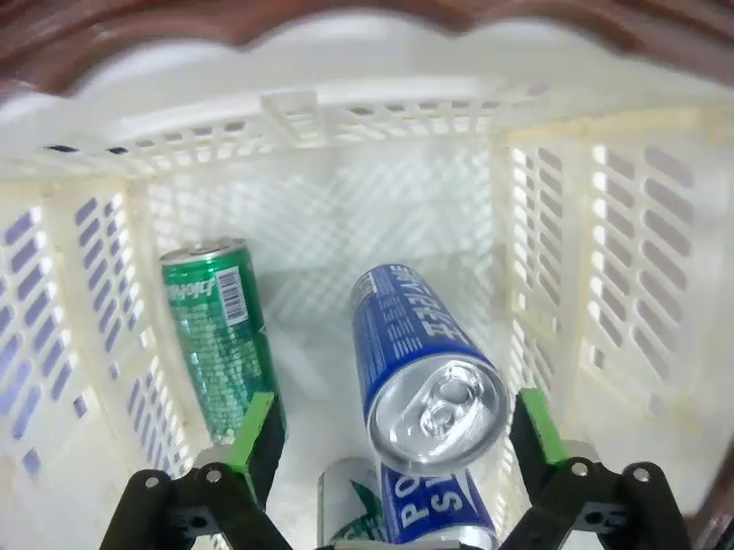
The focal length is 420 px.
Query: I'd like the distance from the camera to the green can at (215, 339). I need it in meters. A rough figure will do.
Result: 0.21 meters or so.
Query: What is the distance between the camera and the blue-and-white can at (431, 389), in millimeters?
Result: 136 millimeters from the camera.
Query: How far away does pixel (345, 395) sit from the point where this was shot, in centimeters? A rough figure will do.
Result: 28 centimeters, roughly.
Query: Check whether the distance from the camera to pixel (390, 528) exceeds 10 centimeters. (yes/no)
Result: Yes
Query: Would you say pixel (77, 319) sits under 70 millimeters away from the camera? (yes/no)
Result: No
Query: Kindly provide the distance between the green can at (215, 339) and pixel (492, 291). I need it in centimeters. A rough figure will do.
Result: The distance is about 17 centimeters.
